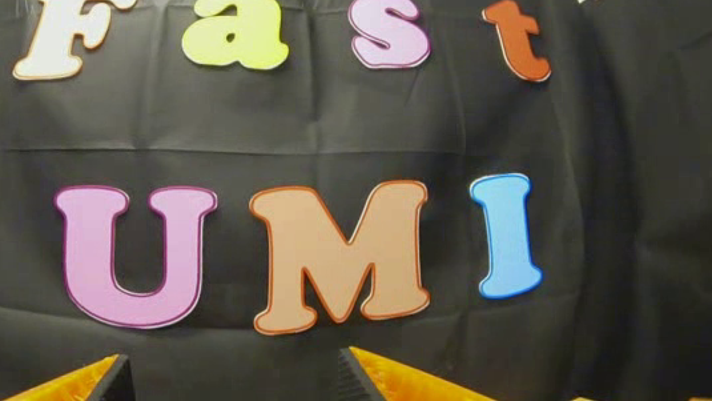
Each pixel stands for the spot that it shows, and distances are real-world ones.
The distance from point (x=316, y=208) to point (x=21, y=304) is 57.7 cm.
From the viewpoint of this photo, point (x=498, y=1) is 96.6 cm away.
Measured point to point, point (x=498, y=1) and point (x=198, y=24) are 77.0 cm apart.
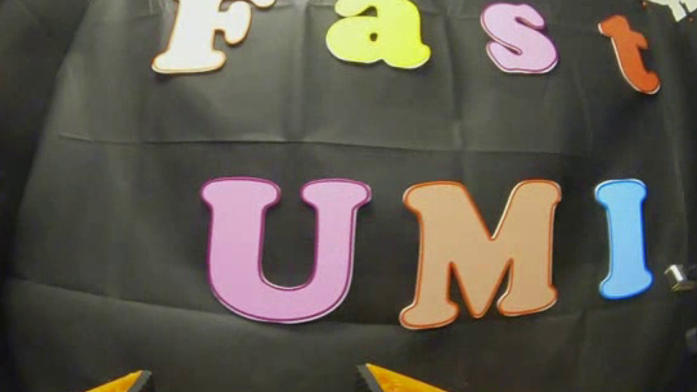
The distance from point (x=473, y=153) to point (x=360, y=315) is 40.0 cm.
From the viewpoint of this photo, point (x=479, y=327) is 70.0 cm away.
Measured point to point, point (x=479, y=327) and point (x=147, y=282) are 61.7 cm apart.
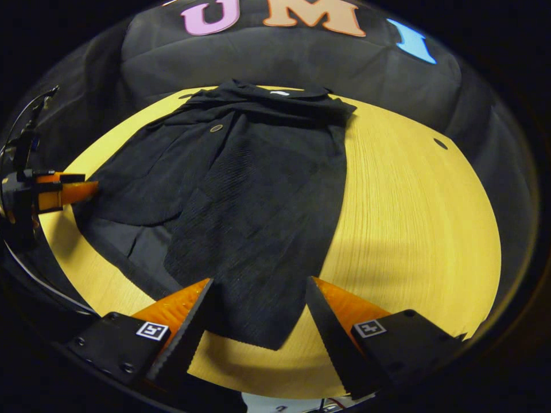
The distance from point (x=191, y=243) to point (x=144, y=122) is 45.1 cm.
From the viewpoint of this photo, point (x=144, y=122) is 36.6 cm away.
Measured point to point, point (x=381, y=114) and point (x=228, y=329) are 67.8 cm apart.
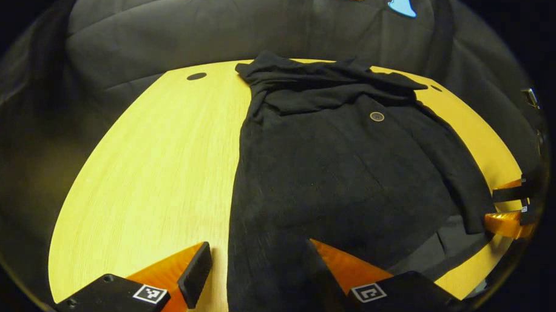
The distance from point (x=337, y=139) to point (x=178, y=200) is 18.0 cm.
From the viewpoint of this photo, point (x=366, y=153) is 19.2 cm away.
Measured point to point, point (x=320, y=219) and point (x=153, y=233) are 14.0 cm apart.
